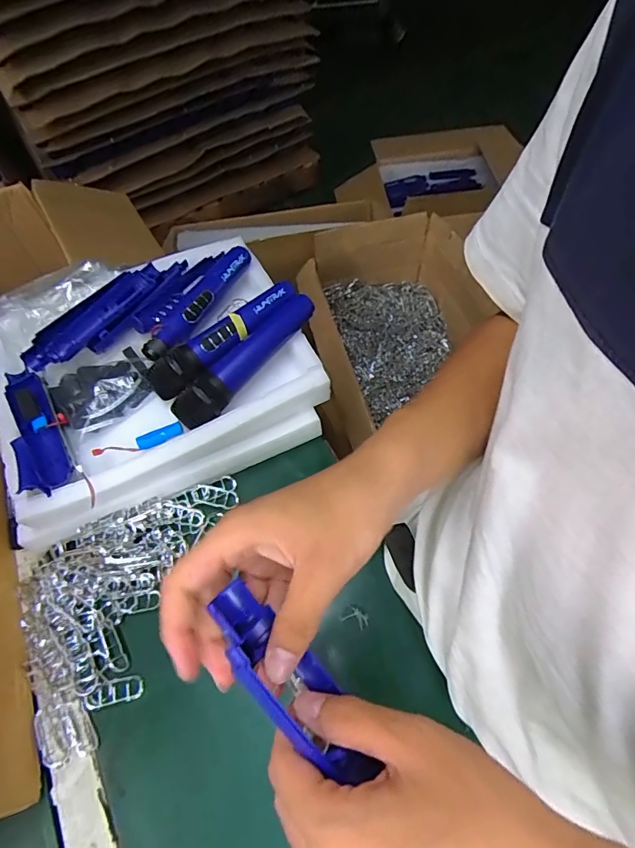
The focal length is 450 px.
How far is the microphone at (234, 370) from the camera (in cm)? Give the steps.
Opposite edges: (180, 422), (313, 305)
Real size parallel to the image plane ≈ 20.3 cm
Size in the image = √((313 − 180)² + (422 − 305)²) = 177 px
Distance from the camera = focal length × real size / size in the image = 450 × 20.3 / 177 = 51.6 cm
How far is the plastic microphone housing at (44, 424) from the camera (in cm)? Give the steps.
Opposite edges: (25, 370), (48, 493)
Real size parallel to the image plane ≈ 13.7 cm
Size in the image = √((48 − 25)² + (493 − 370)²) = 125 px
Distance from the camera = focal length × real size / size in the image = 450 × 13.7 / 125 = 49.3 cm
